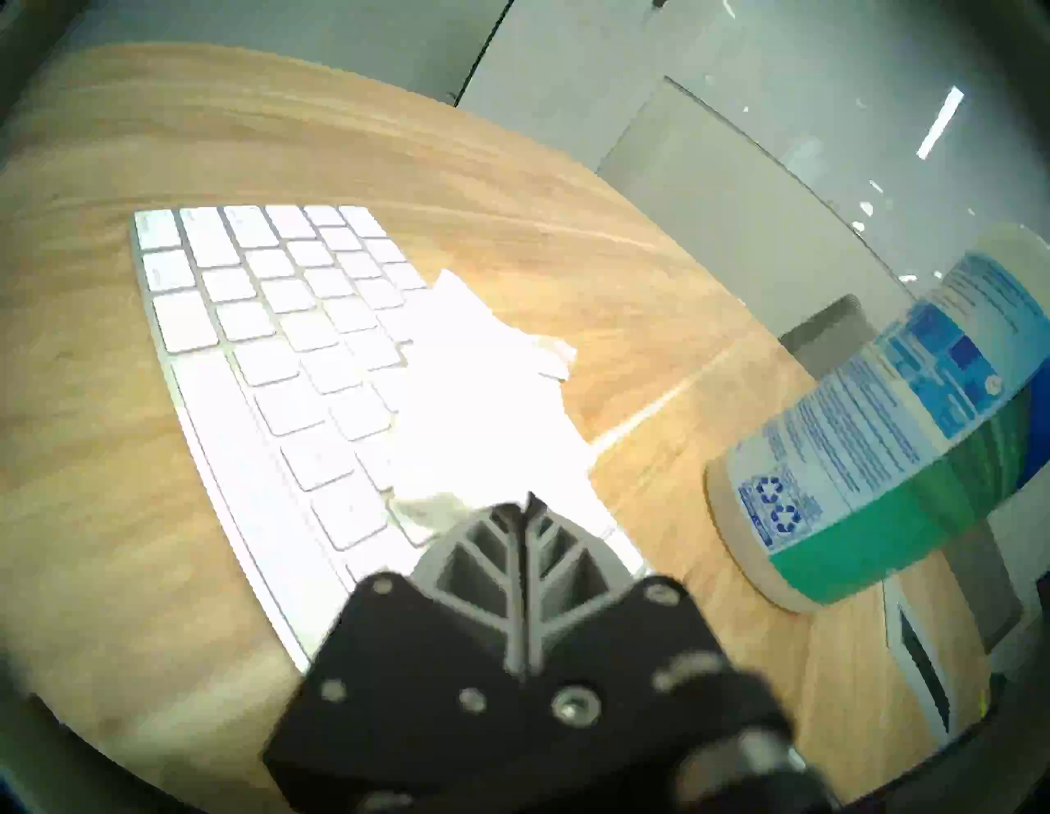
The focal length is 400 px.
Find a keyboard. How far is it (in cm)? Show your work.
Position in the image: (272, 353)
Opposite edges: (190, 451), (405, 381)
Span in pixels = sqrt((405 - 190)^2 + (451 - 381)^2) = 226 px
Physical span ≈ 6.9 cm
Distance = focal length * physical span / span in pixels = 400 * 6.9 / 226 = 12.2 cm
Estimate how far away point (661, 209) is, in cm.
243.1
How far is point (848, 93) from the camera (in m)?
1.622
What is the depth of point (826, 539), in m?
0.163
